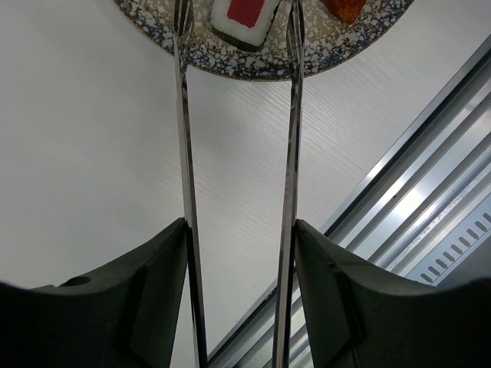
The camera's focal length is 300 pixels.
- I need to line up with the sushi roll at (241, 22). How far sideways? Give it in m. Return JSON. Use signs: + is left.
- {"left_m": 0.003}
- If we only count the gripper's forward direction, how far is the sushi roll at (241, 22) from the fingertips? Give it in m. Return JSON.
- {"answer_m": 0.137}
